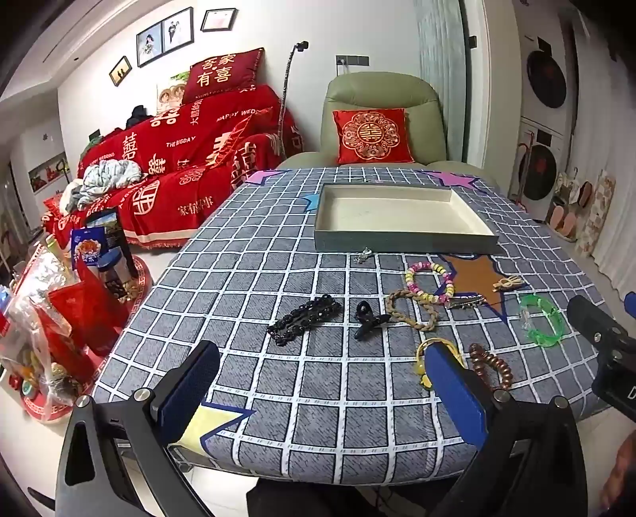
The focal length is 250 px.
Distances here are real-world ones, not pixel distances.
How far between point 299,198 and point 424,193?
0.922ft

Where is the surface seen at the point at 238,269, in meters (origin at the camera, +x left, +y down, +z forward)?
(0.117, -0.004, 0.336)

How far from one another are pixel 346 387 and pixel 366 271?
0.161 meters

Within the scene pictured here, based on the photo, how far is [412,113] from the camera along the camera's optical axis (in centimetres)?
119.9

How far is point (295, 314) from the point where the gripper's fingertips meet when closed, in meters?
0.128

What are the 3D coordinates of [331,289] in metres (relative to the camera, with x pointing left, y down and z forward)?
(-0.013, 0.021, 0.296)

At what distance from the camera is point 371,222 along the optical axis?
41.4cm

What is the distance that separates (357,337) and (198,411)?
16.8cm

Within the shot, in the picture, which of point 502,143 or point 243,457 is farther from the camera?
point 502,143

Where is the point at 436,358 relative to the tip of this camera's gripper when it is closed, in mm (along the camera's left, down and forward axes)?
(-51, 3, -35)

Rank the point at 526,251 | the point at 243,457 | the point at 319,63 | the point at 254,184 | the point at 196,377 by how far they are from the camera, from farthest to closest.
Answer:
the point at 319,63, the point at 254,184, the point at 526,251, the point at 243,457, the point at 196,377

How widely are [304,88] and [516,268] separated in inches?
77.67

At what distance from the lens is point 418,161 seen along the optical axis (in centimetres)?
125.0

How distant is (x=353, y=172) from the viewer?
0.676 metres

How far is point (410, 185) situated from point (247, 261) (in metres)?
0.376

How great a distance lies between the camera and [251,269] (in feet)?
1.098

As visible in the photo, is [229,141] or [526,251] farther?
[229,141]

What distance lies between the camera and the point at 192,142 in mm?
1527

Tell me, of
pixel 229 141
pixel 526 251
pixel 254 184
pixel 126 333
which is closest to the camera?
pixel 126 333

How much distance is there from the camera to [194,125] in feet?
4.864

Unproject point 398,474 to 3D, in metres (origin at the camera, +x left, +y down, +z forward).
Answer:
(-0.058, 0.151, 0.131)

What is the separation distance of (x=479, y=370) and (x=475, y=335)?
0.047 m

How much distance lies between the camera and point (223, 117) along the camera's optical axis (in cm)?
145.4

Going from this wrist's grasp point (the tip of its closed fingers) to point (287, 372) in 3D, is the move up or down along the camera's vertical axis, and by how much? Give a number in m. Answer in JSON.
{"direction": "down", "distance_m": 0.057}

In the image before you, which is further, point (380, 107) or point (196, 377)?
point (380, 107)

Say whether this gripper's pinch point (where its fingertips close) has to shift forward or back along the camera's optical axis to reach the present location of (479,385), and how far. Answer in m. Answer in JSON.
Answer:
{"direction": "back", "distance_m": 0.063}

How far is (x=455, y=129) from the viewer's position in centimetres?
120.1
